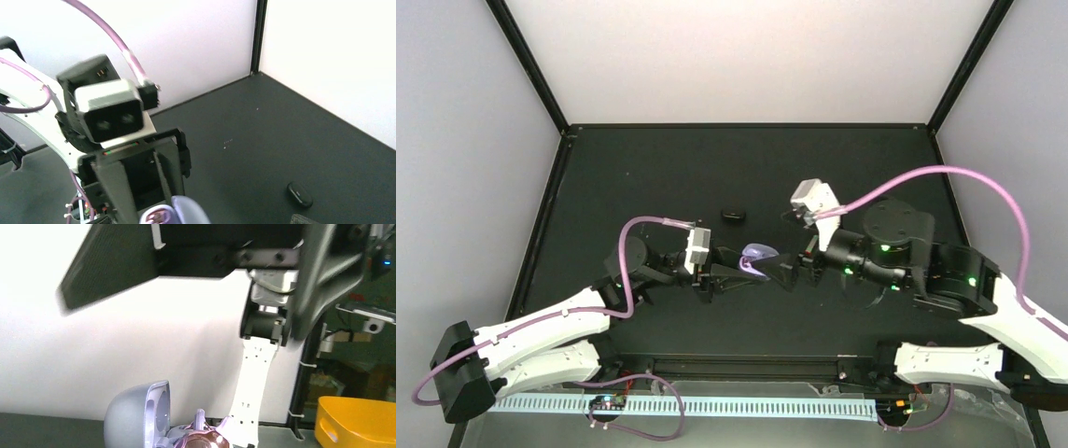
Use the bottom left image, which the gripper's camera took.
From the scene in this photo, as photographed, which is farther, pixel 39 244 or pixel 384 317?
pixel 39 244

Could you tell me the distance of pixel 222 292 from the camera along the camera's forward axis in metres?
0.672

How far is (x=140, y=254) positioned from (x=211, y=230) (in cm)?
4.6

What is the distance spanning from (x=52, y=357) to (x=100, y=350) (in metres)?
0.135

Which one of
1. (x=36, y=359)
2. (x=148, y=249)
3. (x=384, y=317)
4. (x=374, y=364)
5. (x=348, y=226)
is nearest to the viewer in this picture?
(x=348, y=226)

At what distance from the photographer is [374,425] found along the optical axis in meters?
0.736

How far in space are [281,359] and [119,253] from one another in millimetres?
667

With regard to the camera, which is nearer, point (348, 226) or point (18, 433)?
point (348, 226)

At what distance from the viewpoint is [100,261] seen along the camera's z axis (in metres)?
0.126

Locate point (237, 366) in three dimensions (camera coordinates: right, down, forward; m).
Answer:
(0.114, 0.089, 0.720)

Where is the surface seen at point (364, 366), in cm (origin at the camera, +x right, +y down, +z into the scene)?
(193.9, 35.3, 288.2)

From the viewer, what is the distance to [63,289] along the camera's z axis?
112 millimetres

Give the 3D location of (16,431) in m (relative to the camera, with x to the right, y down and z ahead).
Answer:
(-0.450, 0.236, 0.604)

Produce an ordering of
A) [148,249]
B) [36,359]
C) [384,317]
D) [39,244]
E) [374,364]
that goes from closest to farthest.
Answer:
[148,249]
[384,317]
[39,244]
[36,359]
[374,364]

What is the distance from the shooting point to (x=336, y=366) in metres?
2.901

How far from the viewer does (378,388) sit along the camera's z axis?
293.4 cm

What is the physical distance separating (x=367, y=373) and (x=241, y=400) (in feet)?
10.302

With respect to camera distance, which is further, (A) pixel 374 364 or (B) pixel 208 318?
(A) pixel 374 364

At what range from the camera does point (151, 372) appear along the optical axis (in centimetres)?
71.0

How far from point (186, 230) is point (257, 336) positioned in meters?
0.337

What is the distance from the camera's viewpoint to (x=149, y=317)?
677 mm

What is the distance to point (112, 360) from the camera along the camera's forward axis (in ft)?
2.288

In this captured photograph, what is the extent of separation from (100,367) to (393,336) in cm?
328.4
